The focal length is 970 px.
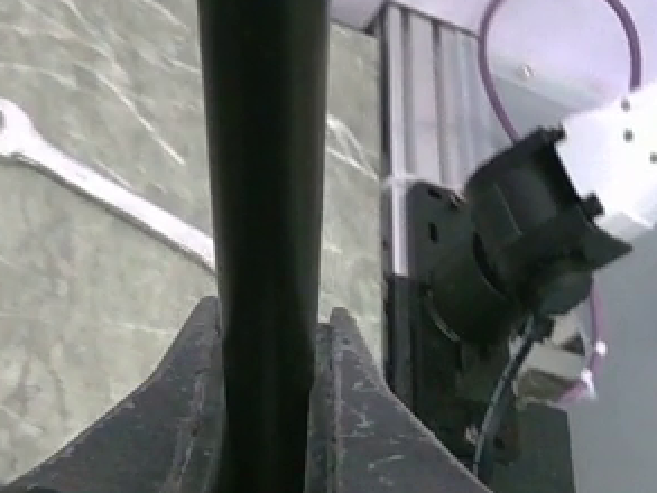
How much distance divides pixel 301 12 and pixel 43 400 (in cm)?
44.2

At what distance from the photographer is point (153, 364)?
0.52 meters

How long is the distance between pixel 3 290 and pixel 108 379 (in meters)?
0.07

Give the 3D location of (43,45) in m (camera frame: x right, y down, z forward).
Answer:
(-0.180, -0.127, 0.607)

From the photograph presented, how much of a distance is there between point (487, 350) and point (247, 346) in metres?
0.53

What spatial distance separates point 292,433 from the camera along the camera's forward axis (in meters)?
0.10

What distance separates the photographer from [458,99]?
0.77 metres

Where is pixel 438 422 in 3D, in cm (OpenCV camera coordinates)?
(6.5, 10.3, 57.5)

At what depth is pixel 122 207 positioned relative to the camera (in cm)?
56.2

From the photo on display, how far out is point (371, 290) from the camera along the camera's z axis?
0.62 m

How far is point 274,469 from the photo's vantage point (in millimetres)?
85

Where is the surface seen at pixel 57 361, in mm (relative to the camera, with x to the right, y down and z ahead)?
(-138, 59, 496)

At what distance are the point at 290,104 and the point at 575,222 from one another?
0.45 meters

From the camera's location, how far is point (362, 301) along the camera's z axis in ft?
2.01

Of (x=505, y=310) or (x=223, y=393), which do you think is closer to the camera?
(x=223, y=393)

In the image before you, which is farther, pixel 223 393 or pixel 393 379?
pixel 393 379

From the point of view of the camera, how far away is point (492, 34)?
0.82 meters

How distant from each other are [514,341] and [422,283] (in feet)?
0.23

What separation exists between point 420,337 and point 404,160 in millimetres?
152

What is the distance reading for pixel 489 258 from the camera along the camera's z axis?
0.55 meters
